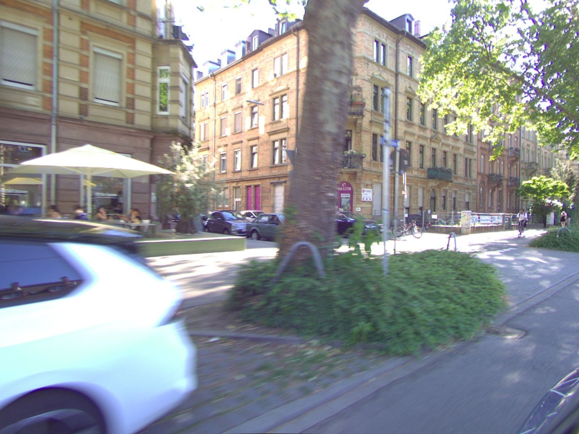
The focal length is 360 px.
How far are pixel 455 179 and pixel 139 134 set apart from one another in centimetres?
3087

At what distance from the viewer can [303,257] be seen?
190 inches

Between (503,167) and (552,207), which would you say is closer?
(552,207)

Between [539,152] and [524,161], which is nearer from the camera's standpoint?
[524,161]

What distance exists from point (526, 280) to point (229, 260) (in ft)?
22.8

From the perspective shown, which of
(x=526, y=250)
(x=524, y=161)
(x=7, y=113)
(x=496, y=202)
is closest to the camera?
(x=7, y=113)

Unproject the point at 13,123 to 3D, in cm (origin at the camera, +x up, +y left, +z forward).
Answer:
(313, 960, 1202)

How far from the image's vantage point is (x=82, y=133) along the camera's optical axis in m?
13.4

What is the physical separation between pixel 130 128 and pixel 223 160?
24.4 meters

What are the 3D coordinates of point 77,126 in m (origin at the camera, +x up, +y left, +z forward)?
(3.30, 8.02, 13.21)

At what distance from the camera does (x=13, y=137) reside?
1203cm

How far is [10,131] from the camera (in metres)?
11.9

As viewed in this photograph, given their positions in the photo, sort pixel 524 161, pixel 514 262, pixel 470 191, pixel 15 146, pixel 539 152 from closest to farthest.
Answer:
pixel 514 262 → pixel 15 146 → pixel 470 191 → pixel 524 161 → pixel 539 152

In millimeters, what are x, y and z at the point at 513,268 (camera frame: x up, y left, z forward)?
(-1319, -5946, 9863)

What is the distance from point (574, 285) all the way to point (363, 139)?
19.3 meters

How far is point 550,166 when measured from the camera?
5920 centimetres

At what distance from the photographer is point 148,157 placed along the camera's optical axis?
15.2 metres

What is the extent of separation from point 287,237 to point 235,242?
21.2 feet

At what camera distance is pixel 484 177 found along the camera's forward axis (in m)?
41.6

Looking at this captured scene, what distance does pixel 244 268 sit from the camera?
8250mm

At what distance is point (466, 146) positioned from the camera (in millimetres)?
38353

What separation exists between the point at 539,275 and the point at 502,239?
37.5 feet

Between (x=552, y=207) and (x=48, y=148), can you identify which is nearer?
(x=48, y=148)
